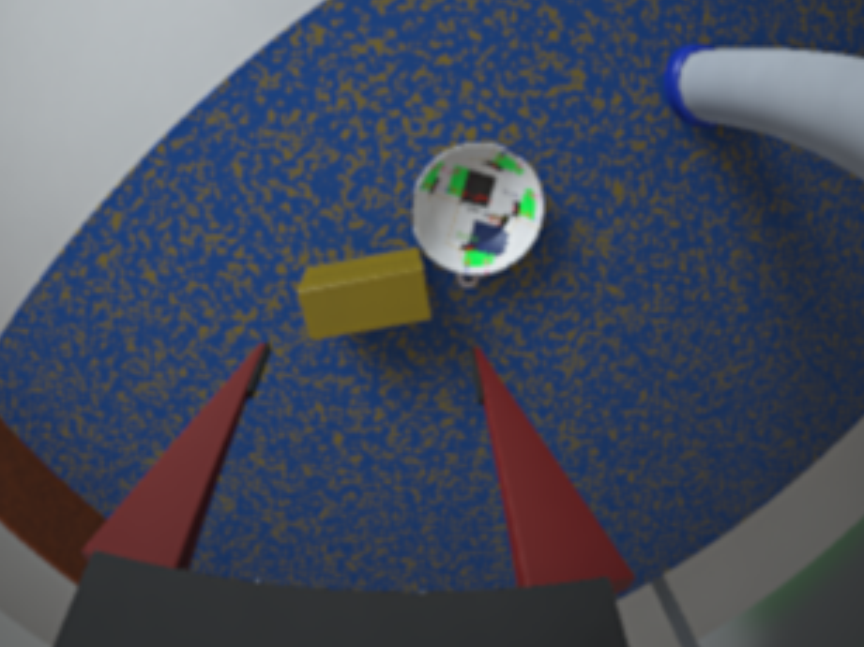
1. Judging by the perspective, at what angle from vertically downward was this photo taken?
26°.
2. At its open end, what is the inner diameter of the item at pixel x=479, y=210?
0.119 m.
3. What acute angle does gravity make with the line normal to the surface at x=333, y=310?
0°.
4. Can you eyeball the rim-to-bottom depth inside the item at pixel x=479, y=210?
0.026 m.
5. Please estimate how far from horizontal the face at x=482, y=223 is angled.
1°.
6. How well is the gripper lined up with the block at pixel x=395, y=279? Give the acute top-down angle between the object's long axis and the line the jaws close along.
11°.
